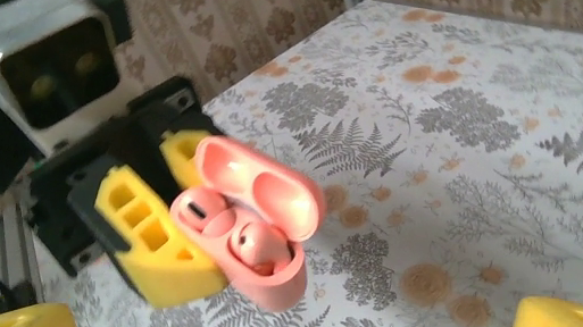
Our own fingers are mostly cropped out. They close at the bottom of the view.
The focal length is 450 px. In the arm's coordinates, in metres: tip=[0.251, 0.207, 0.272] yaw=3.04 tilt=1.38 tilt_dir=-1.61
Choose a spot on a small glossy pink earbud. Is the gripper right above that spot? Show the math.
Small glossy pink earbud: at (261, 249)
Spot straight below the gripper: below the image
Offset right in the image: about -0.018 m
Offset up in the image: about 0.043 m
Image right, in the arm's axes = (cos(yaw), sin(yaw)) = (cos(3.04), sin(3.04)) = (-0.995, 0.101)
Image up, in the arm's axes = (-sin(yaw), cos(yaw)) = (-0.101, -0.995)
Move = offset right * image right + offset up * image up = -0.018 * (-0.995, 0.101) + 0.043 * (-0.101, -0.995) = (0.014, -0.045) m
Goal = tip + move = (0.251, 0.207) + (0.014, -0.045) = (0.265, 0.162) m
Distance to move = sqrt(0.014^2 + (-0.045)^2) = 0.047 m
Lined up (within 0.02 m)? 0.047 >= 0.02, so no
